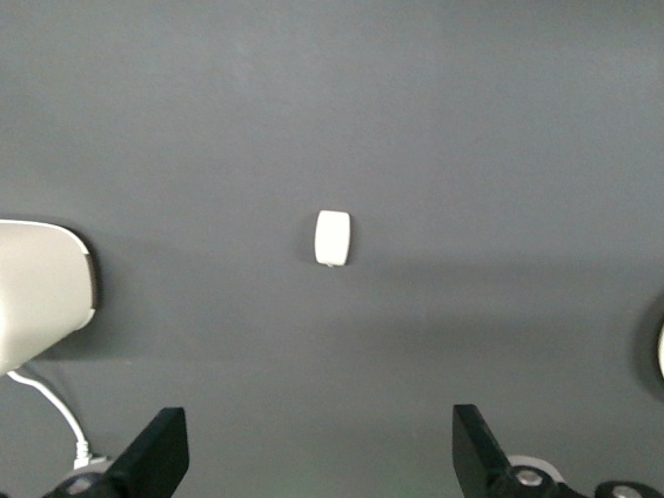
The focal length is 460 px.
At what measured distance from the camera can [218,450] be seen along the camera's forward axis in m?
0.622

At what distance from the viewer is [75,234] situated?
1.835 feet

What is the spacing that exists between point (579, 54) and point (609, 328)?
329 millimetres

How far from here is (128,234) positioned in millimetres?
556

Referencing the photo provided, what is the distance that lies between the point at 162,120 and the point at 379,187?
10.08 inches

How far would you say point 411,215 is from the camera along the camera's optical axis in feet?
1.755

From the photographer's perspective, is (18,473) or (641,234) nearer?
(641,234)

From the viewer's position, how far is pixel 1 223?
0.539m

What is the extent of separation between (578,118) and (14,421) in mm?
813

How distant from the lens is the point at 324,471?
0.623m

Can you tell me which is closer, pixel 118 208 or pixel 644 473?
pixel 118 208

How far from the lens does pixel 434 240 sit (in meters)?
0.540

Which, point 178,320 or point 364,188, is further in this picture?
point 178,320

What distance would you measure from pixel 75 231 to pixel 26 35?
0.710ft

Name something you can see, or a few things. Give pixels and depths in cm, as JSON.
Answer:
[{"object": "bun", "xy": [333, 239], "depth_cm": 51.6}]

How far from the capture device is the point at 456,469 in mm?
141

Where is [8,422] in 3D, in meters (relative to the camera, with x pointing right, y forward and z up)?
(-0.439, 0.625, -0.236)

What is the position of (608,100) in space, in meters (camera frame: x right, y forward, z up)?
(0.307, 0.495, 0.165)
